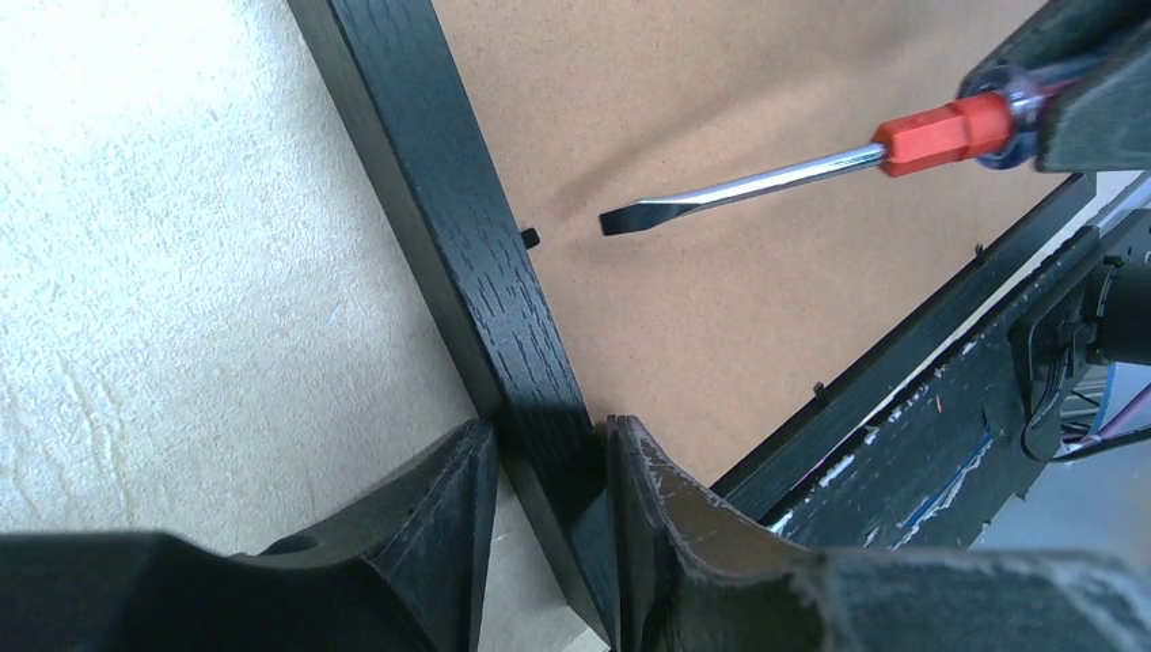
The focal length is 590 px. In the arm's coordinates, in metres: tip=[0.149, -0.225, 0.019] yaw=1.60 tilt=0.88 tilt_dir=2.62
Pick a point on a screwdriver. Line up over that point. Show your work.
Screwdriver: at (984, 125)
Going straight down, the gripper lands at: (553, 430)
Error right in the image ~ 0.058 m
Error up in the image ~ 0.069 m
Image right, in the arm's axes = (cos(yaw), sin(yaw)) = (cos(1.60), sin(1.60)) = (-0.029, 1.000)
Image up, in the arm's axes = (-sin(yaw), cos(yaw)) = (-1.000, -0.029)
Move = error right * image right + error up * image up = 0.058 * (-0.029, 1.000) + 0.069 * (-1.000, -0.029) = (-0.071, 0.056) m
Target = tip + move = (0.149, -0.225) + (-0.071, 0.056) = (0.078, -0.169) m
Distance to move = sqrt((-0.071)**2 + 0.056**2) = 0.090 m
Lined up before moving (within 0.02 m)? 0.090 >= 0.02, so no
